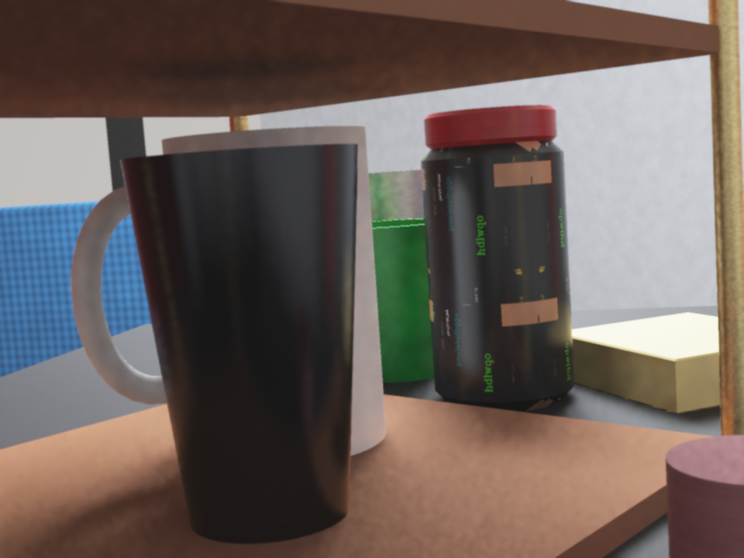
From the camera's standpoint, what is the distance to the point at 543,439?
0.347m

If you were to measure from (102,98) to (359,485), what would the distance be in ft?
0.502

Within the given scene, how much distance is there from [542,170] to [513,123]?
0.077 feet

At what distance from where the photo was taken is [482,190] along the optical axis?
40.7 centimetres

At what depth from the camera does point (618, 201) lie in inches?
169.09

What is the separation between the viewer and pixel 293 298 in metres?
0.257

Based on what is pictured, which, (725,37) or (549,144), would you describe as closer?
(725,37)

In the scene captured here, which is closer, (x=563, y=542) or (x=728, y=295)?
(x=563, y=542)

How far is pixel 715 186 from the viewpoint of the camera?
0.322 metres

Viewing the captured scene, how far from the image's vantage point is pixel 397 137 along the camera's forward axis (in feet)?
16.989

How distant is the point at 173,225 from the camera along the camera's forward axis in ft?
0.830

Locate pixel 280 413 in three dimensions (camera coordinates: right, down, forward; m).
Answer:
(-0.024, 0.036, 0.261)

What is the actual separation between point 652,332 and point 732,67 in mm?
172

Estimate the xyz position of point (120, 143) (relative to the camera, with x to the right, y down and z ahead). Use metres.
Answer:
(-0.919, -0.494, 3.608)

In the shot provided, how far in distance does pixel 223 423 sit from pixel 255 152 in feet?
0.236

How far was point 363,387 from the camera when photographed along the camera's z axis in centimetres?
34.7

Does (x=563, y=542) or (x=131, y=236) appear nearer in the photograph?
(x=563, y=542)

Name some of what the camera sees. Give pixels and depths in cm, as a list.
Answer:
- box (652, 361): 41.0 cm
